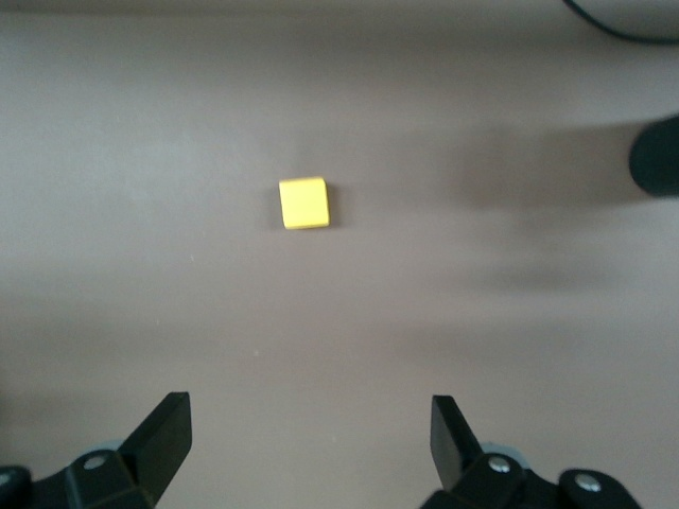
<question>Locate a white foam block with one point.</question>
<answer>This image doesn't seem to have a white foam block in it.</answer>
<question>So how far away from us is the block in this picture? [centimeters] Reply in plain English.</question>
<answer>Seen from the camera, the block lies at a depth of 45.1 cm.</answer>
